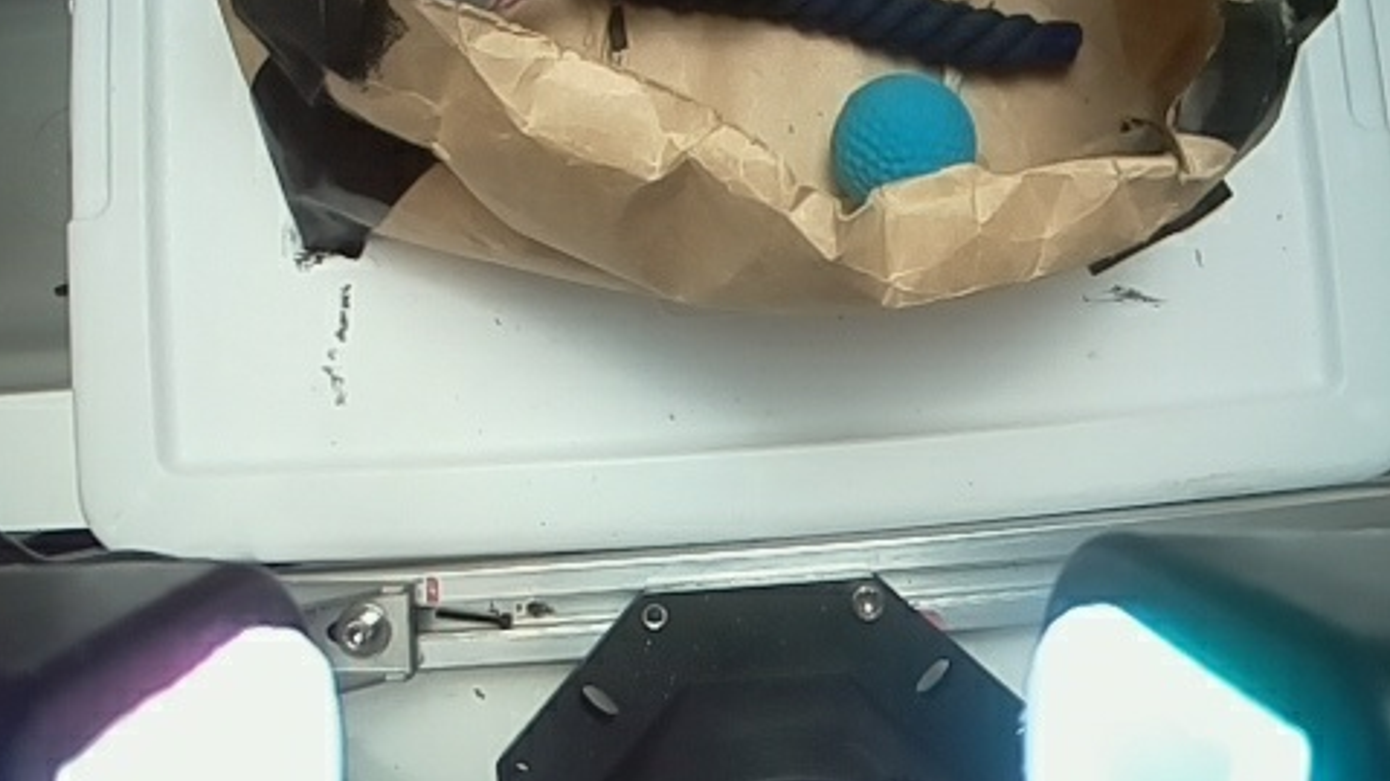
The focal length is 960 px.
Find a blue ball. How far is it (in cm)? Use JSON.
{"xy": [901, 140], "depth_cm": 27.7}
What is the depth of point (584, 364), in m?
0.314
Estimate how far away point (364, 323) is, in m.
0.316
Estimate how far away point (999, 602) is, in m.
0.307
